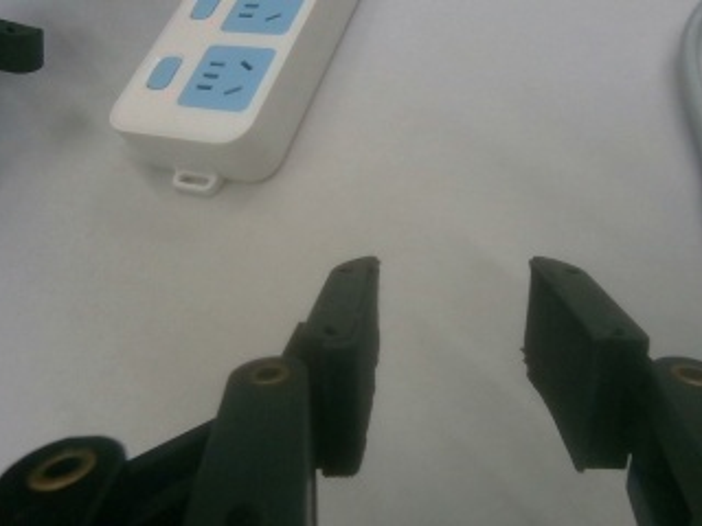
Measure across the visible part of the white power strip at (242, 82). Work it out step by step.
Actual size: about 7.4 cm
Endpoints: (157, 42), (303, 112)
Size in the image = sqrt((303 - 157)^2 + (112 - 42)^2) = 162 px
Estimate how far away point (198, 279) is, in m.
0.191
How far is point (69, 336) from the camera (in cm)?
19.0
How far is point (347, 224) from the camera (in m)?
0.190
